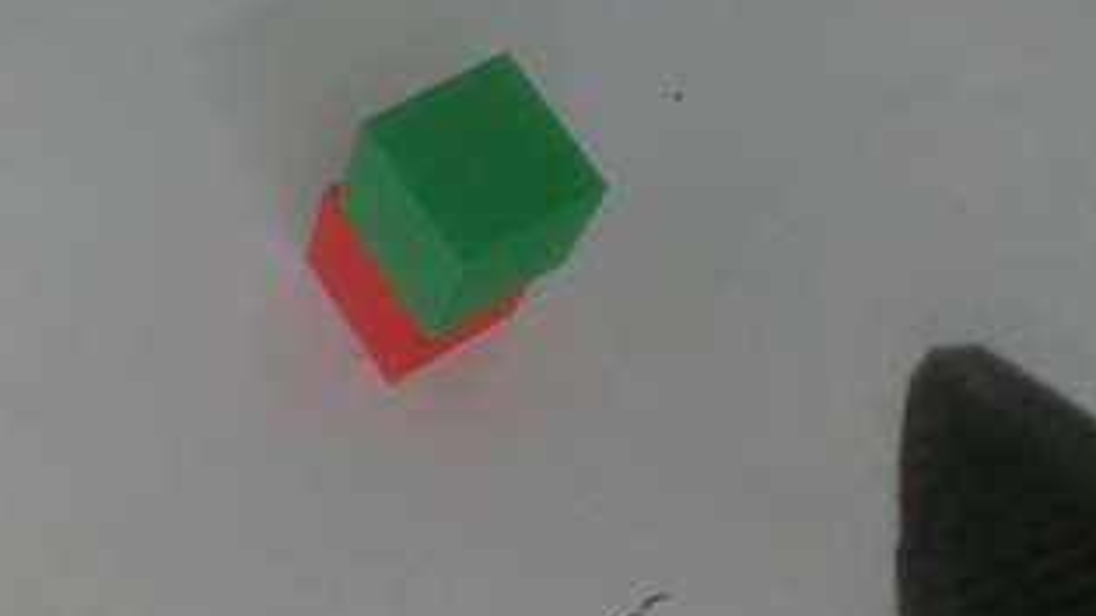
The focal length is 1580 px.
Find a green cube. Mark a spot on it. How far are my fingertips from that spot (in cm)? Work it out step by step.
Where the fingertips would meet: pixel (445, 475), depth ≈ 11.9 cm
Green cube: pixel (474, 187), depth ≈ 42.8 cm
Ahead = object depth − fingertip depth = 42.8 − 11.9 = 30.9 cm
Right of the fingertips ≈ 1.8 cm
Down from the fingertips ≈ -0.4 cm
Distance = √(ahead² + right² + down²) = √(30.9² + 1.8² + (-0.4)²) = 31.0 cm
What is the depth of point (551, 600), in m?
0.469
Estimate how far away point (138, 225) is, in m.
0.517
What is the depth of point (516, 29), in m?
0.579
